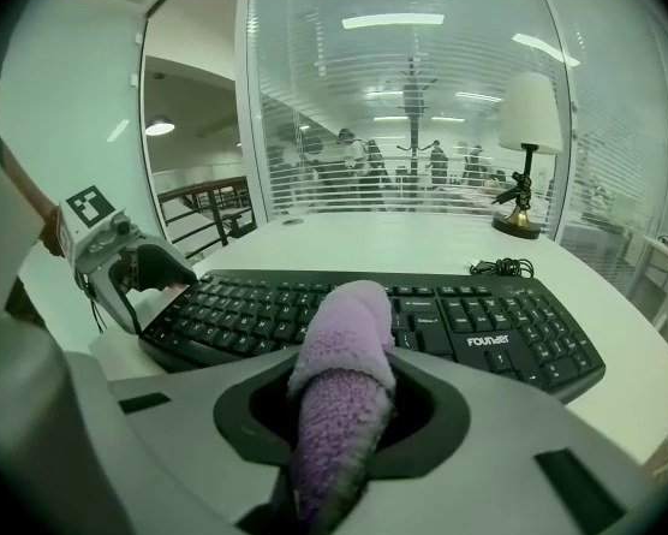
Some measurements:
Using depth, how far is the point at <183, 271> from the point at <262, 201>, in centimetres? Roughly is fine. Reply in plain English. The point at <183, 271> and the point at <262, 201> sit about 47 centimetres from each other.
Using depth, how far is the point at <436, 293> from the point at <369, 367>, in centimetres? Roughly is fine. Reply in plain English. The point at <436, 293> and the point at <369, 367> sit about 13 centimetres from each other.
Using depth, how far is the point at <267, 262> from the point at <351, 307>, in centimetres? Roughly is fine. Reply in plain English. The point at <267, 262> and the point at <351, 307> sit about 24 centimetres from each other.
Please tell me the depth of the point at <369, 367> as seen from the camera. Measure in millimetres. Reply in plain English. The point at <369, 367> appears at a camera distance of 62 millimetres.
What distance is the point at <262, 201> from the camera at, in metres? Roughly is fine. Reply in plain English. The point at <262, 201> appears at a camera distance of 0.61 metres.
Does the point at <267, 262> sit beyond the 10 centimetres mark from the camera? Yes.
